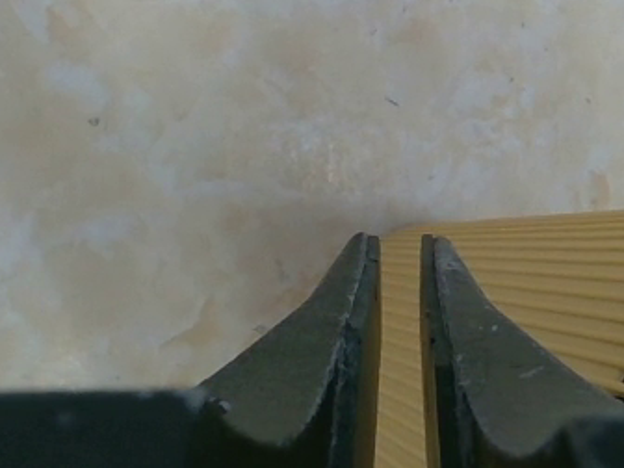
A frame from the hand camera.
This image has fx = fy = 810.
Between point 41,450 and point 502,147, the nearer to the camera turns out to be point 41,450.
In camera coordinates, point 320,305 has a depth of 0.111 m.
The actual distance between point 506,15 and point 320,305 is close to 0.310 m.
